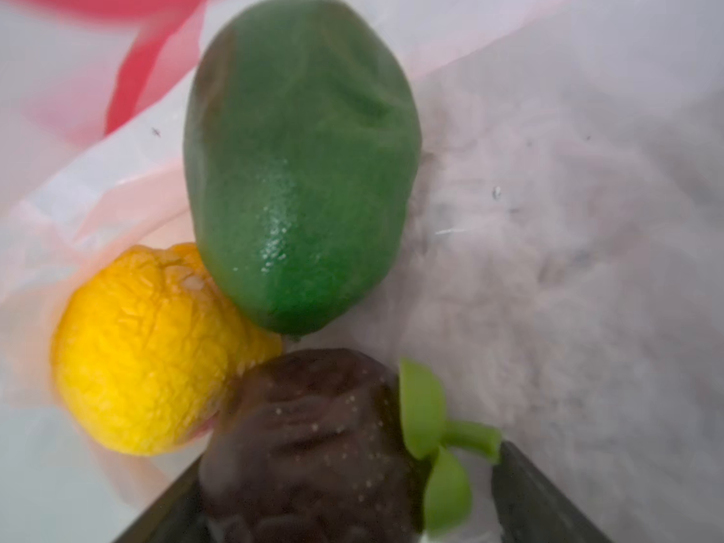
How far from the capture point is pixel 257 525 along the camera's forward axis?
0.062m

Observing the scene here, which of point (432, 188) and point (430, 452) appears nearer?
point (430, 452)

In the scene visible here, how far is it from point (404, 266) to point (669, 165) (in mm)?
76

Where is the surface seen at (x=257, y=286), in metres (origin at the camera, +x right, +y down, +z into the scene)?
(-0.025, 0.003, 0.078)

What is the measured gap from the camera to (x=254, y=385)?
3.14 inches

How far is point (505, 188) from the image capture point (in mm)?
103

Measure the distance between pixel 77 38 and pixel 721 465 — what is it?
0.358m

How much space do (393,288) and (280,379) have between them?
50 mm

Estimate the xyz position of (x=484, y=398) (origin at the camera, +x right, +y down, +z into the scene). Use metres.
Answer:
(0.037, 0.036, 0.098)

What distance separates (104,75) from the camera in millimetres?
198

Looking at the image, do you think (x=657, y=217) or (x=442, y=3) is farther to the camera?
(x=442, y=3)

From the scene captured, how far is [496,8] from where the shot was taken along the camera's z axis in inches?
4.36

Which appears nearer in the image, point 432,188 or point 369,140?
point 369,140

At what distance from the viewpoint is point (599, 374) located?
8.8 centimetres

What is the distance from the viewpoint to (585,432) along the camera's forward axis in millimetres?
88

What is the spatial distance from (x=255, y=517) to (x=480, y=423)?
0.066 metres

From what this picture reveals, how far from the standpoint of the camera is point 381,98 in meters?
0.083

